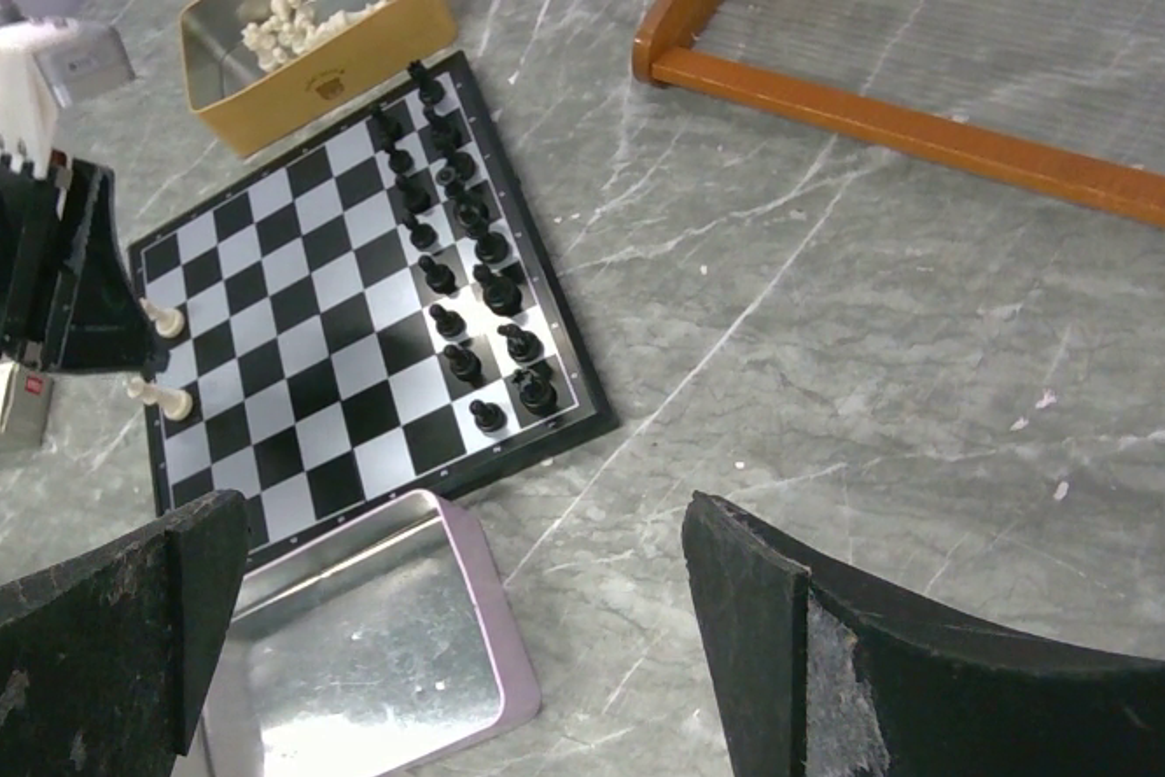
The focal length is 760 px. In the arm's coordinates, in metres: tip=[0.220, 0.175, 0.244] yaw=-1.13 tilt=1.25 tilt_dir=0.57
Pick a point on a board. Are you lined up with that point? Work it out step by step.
Board: pixel (327, 427)
Spot straight below the gripper: (664, 622)
Gap right in the picture ~ -0.182 m
Gap up in the picture ~ 0.113 m
Picture right, in the arm's axes = (cos(yaw), sin(yaw)) = (cos(-1.13), sin(-1.13)) = (0.427, -0.904)
Picture up, in the arm's axes = (-sin(yaw), cos(yaw)) = (0.904, 0.427)
Move = gap right * picture right + gap up * picture up = -0.182 * (0.427, -0.904) + 0.113 * (0.904, 0.427) = (0.024, 0.213) m
Target = tip + move = (0.220, 0.175) + (0.024, 0.213) = (0.244, 0.388) m
Length of the move = sqrt(0.024**2 + 0.213**2) = 0.214 m
Lined up (within 0.02 m)? 0.214 >= 0.02, so no
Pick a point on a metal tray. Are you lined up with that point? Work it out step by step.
Metal tray: pixel (373, 672)
Spot straight below the gripper: (664, 622)
Gap right in the picture ~ -0.153 m
Gap up in the picture ~ -0.021 m
Picture right, in the arm's axes = (cos(yaw), sin(yaw)) = (cos(-1.13), sin(-1.13)) = (0.427, -0.904)
Picture up, in the arm's axes = (-sin(yaw), cos(yaw)) = (0.904, 0.427)
Move = gap right * picture right + gap up * picture up = -0.153 * (0.427, -0.904) + (-0.021) * (0.904, 0.427) = (-0.084, 0.129) m
Target = tip + move = (0.220, 0.175) + (-0.084, 0.129) = (0.136, 0.304) m
Length of the move = sqrt((-0.084)**2 + 0.129**2) = 0.154 m
Lined up (within 0.02 m)? 0.154 >= 0.02, so no
